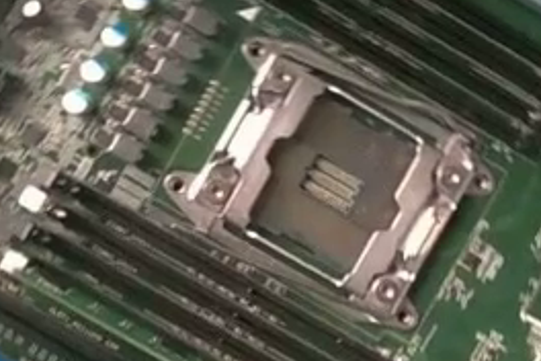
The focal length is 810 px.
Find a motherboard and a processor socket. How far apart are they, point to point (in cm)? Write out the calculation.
Motherboard: pixel (257, 183), depth ≈ 28.4 cm
Processor socket: pixel (320, 179), depth ≈ 29.1 cm
Offset across the image ≈ 2.3 cm
Depth offset = 29.1 - 28.4 = 0.7 cm
Total distance = √(offset across the image² + depth offset²) = √(2.3² + 0.7²) = 2.4 cm
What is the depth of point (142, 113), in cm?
28.5
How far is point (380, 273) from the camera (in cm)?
28.9
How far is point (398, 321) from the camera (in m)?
0.293
